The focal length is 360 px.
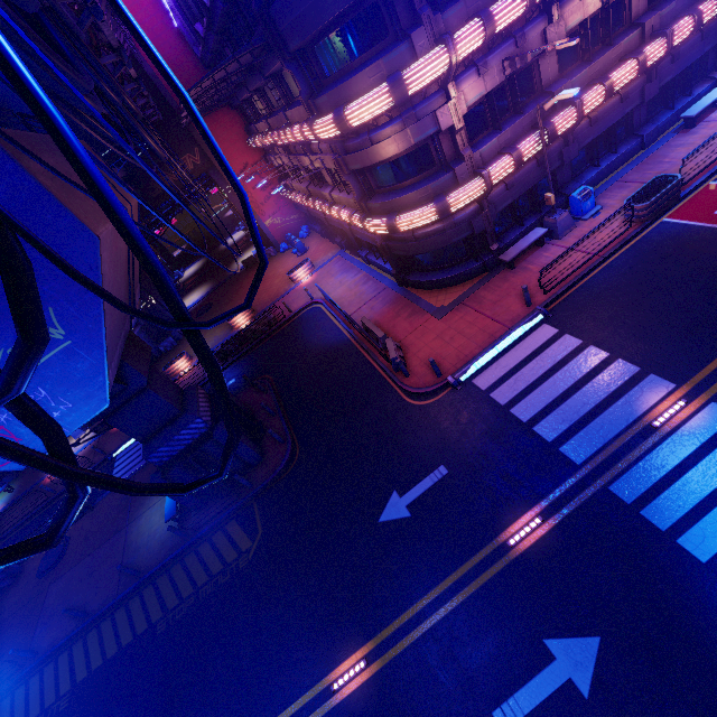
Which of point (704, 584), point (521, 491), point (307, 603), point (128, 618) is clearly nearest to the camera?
point (704, 584)

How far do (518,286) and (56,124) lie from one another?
17.5 m

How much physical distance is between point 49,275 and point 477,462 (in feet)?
43.4

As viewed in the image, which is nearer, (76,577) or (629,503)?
(629,503)

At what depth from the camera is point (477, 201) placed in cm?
1617

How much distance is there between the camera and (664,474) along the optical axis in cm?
935

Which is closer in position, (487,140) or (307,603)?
(307,603)

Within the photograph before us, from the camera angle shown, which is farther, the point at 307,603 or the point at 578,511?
the point at 307,603

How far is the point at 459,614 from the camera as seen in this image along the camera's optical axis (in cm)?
950

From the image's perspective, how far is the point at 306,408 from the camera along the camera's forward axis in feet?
60.1

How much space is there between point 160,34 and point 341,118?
2414 cm

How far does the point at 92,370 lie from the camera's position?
10.1 m

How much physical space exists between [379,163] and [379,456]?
41.1ft

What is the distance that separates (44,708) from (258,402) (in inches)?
567

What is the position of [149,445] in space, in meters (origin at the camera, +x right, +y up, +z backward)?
(-8.87, -3.69, -15.22)

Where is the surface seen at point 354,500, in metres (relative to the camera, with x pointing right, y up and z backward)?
(-0.15, -5.28, -13.37)

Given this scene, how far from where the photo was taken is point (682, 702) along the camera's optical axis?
6.88m

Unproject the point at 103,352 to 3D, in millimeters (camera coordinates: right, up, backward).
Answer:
(-7143, 173, -10047)

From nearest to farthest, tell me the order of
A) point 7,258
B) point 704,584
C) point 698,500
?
point 7,258 < point 704,584 < point 698,500

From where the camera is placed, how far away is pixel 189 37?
25.3m

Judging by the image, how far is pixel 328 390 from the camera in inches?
724

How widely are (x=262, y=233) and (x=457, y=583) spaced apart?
3603cm

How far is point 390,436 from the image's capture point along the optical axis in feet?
47.6
